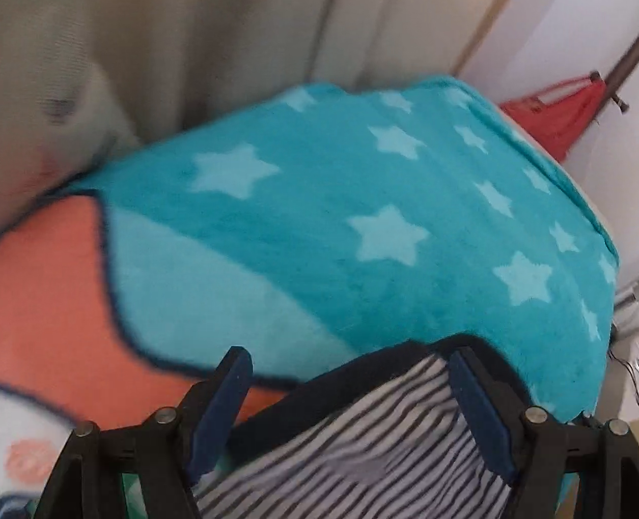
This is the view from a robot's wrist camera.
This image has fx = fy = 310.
> depth from camera for the surface at 179,293
About 6.0 in
> depth from camera for the surface at 554,274
About 8.3 in
> depth from camera for the surface at 147,221
About 6.5 in
> depth from camera for the surface at 501,387
About 3.0 in
> depth from camera for the surface at 298,465
About 4.0 in
> depth from camera for the surface at 92,276
About 5.5 in
> What's the depth of the surface at 148,198 in this frame?
About 6.8 in
> Estimate how far the surface at 179,293 lies from the surface at 501,387 in the physical scene.
About 5.9 in
